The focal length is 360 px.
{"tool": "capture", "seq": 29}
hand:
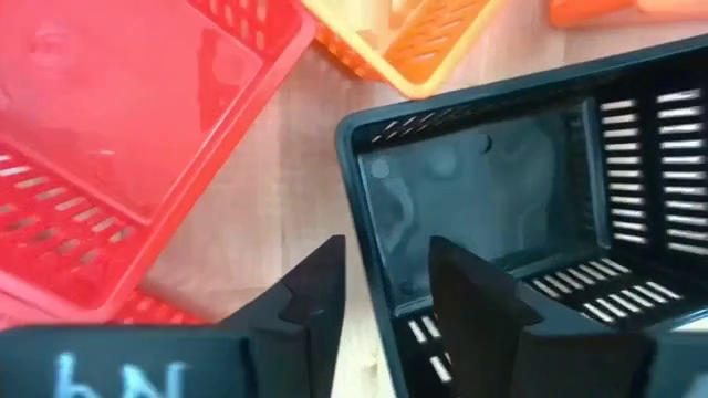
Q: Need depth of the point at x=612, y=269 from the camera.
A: 184 mm
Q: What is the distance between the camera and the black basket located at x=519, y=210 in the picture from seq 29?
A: 192 mm
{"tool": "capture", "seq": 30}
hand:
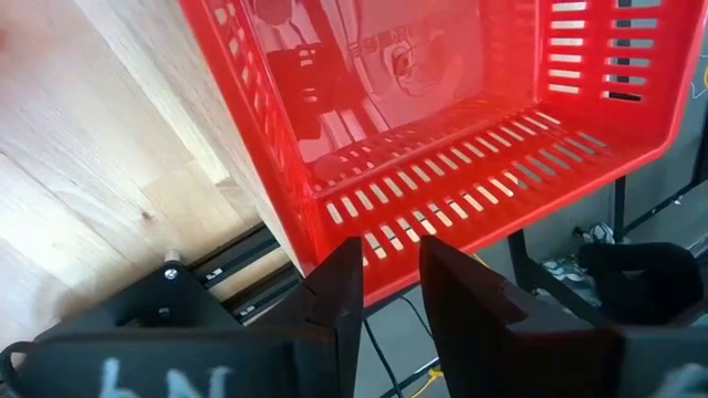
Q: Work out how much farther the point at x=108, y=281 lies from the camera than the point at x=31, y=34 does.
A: 84 mm
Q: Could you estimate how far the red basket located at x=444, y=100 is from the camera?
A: 280 mm
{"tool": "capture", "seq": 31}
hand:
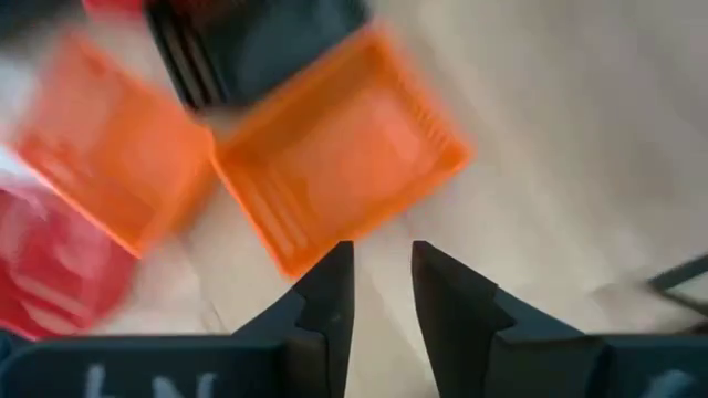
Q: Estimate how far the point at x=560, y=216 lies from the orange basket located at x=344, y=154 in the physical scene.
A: 178 mm
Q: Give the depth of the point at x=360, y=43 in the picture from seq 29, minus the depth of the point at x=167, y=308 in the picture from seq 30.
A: -191 mm
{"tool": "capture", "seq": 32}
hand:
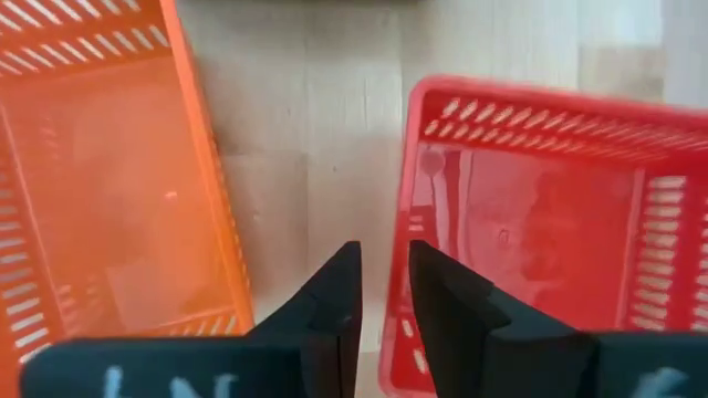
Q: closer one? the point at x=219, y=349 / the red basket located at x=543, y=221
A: the point at x=219, y=349
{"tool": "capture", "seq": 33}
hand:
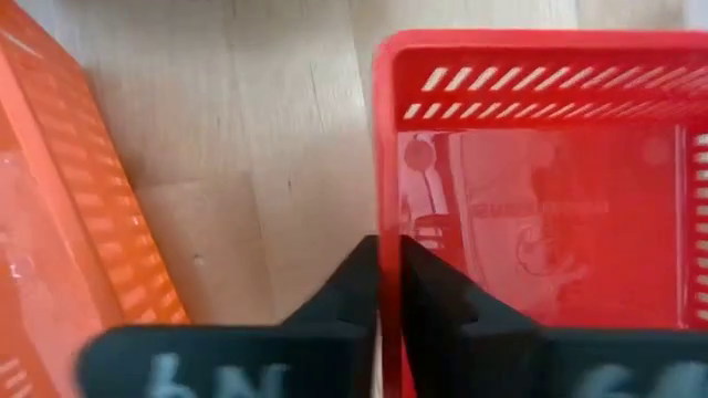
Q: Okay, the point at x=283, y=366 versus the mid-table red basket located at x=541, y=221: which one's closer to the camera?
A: the point at x=283, y=366
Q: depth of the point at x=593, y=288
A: 147 mm
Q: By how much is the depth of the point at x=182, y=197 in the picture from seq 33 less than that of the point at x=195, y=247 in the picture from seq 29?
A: 32 mm
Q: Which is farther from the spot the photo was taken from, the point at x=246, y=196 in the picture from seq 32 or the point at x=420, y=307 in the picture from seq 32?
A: the point at x=246, y=196 in the picture from seq 32
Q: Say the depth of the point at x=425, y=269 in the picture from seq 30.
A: 97 mm
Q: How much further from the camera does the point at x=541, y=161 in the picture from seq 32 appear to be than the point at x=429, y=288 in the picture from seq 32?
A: 91 mm
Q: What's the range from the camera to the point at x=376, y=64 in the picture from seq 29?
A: 106 mm
